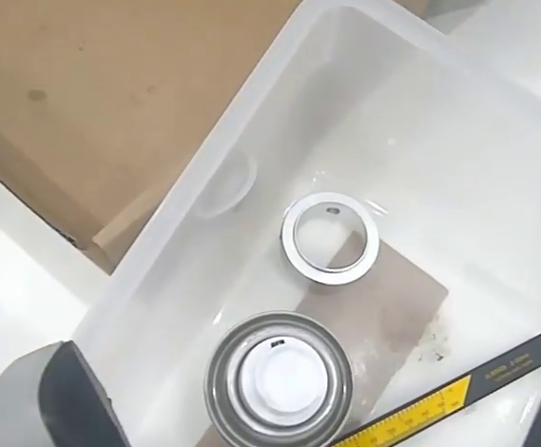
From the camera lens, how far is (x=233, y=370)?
7.55 inches

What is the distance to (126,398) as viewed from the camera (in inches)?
8.08

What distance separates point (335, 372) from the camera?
19.2 centimetres

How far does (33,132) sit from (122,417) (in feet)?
0.502

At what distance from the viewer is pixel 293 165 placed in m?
0.256

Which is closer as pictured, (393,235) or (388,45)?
(388,45)

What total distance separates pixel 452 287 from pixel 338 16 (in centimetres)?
14.2

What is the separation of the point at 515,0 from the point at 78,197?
0.995 ft

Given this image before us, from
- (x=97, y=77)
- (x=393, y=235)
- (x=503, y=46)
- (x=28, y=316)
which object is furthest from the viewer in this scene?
(x=503, y=46)

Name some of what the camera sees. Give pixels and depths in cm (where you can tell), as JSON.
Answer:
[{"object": "caliper", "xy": [376, 446], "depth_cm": 19.6}, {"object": "brown sheet", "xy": [409, 308], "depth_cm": 23.5}, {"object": "clear bin", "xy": [478, 75]}, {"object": "upright can", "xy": [281, 388], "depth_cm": 19.0}]

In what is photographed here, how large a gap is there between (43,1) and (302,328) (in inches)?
9.19

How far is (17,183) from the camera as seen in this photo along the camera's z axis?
0.247 meters

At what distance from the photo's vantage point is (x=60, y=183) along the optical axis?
0.249 m

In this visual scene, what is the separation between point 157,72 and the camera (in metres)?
0.279

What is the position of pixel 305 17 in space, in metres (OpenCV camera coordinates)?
(0.012, -0.068, 0.174)

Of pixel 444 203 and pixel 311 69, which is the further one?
pixel 444 203

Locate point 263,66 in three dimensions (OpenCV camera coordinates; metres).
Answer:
(-0.002, -0.050, 0.167)

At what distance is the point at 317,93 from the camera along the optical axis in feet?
0.629
